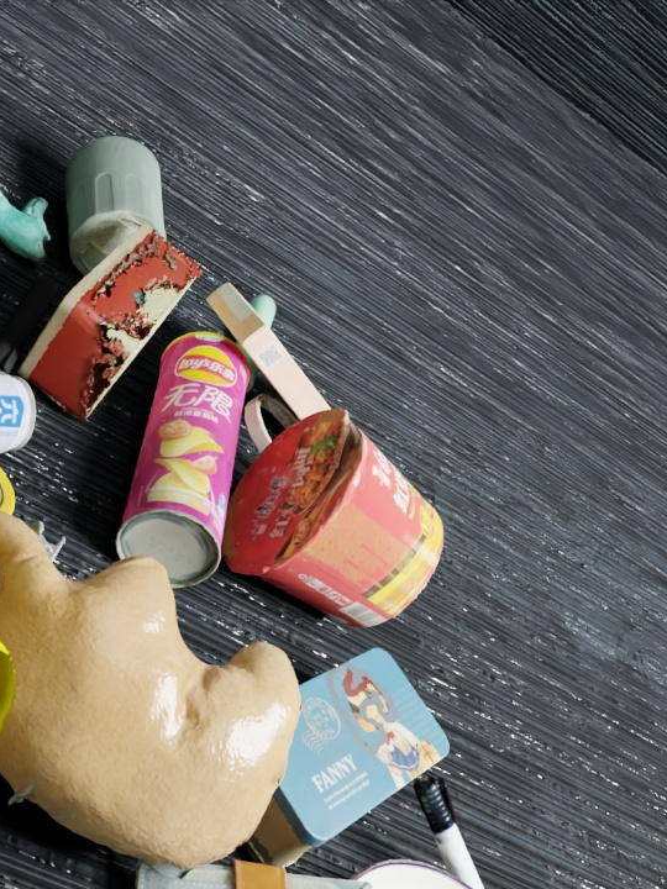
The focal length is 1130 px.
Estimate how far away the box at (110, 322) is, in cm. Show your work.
Edges: (168, 240), (46, 395)
Physical size parallel to the image plane ≈ 14.8 cm
Apparent size = √((168 - 46)² + (395 - 240)²) = 197 px
Distance = focal length · physical size / apparent size = 1130 · 14.8 / 197 = 84.9 cm
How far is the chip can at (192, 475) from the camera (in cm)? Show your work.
Edges: (231, 340), (169, 582)
Physical size parallel to the image plane ≈ 17.9 cm
Apparent size = √((231 - 169)² + (582 - 340)²) = 250 px
Distance = focal length · physical size / apparent size = 1130 · 17.9 / 250 = 80.9 cm
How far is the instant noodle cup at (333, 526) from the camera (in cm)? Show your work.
Edges: (230, 501), (444, 539)
Physical size parallel to the image plane ≈ 15.7 cm
Apparent size = √((444 - 230)² + (539 - 501)²) = 217 px
Distance = focal length · physical size / apparent size = 1130 · 15.7 / 217 = 81.8 cm
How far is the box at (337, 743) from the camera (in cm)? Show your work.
Edges: (250, 845), (432, 715)
Physical size parallel to the image plane ≈ 14.0 cm
Apparent size = √((432 - 250)² + (845 - 715)²) = 224 px
Distance = focal length · physical size / apparent size = 1130 · 14.0 / 224 = 70.6 cm
